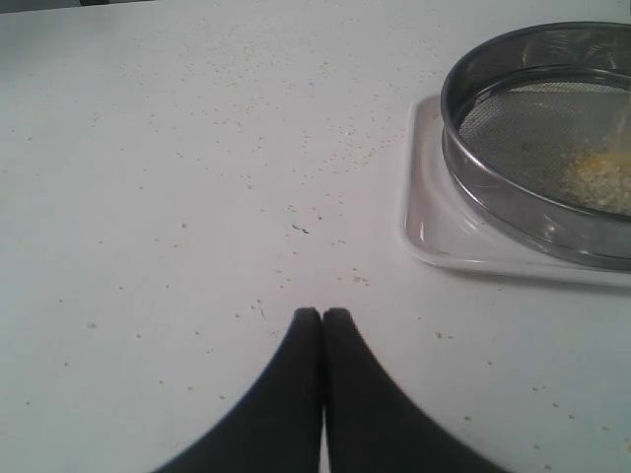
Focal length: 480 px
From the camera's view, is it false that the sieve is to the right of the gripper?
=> no
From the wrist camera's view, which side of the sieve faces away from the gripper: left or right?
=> right
